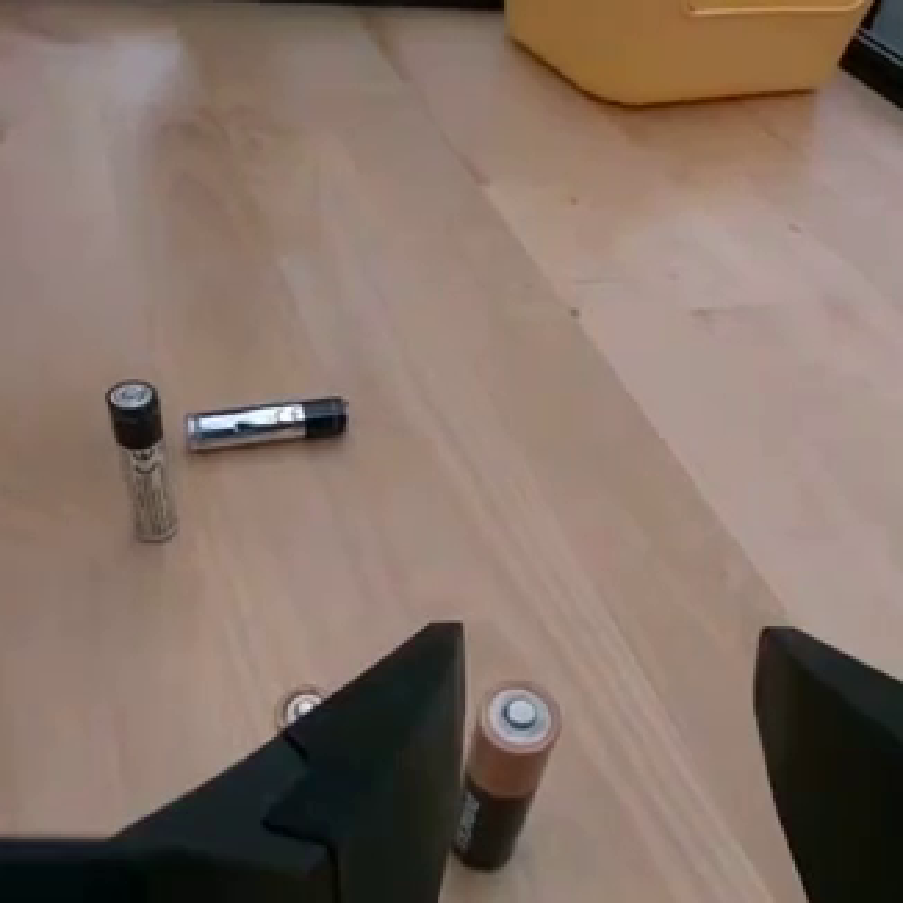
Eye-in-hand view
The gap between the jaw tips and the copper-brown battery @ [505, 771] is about 5.1 cm.
